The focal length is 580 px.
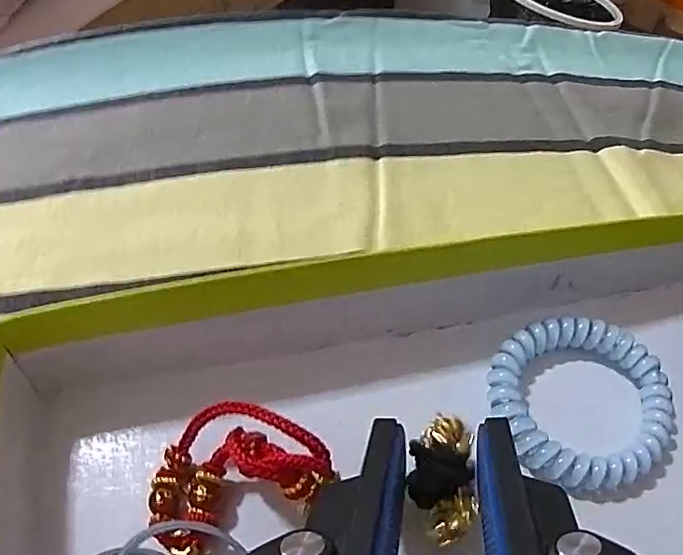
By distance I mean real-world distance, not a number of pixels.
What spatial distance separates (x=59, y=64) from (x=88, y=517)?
8.46 inches

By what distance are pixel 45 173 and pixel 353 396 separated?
149 mm

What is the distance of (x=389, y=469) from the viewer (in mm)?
101

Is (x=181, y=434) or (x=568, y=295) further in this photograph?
(x=568, y=295)

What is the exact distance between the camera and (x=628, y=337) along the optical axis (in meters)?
0.15

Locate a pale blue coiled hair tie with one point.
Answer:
(579, 406)

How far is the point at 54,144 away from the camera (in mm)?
210

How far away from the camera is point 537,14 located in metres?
0.85

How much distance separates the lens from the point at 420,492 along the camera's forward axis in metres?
0.12

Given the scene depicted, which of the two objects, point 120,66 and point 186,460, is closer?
point 186,460

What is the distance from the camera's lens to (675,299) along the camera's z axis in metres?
0.17

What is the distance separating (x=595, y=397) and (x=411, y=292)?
60mm

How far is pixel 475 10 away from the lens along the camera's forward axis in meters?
1.14

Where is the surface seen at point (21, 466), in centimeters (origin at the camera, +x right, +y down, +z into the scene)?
(-8.0, 4.4, 12.0)

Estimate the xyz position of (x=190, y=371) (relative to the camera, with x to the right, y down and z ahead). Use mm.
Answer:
(-40, 24, 147)

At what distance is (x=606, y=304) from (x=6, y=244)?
203 mm

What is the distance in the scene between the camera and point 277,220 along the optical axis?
18.8 centimetres

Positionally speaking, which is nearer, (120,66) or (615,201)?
(615,201)
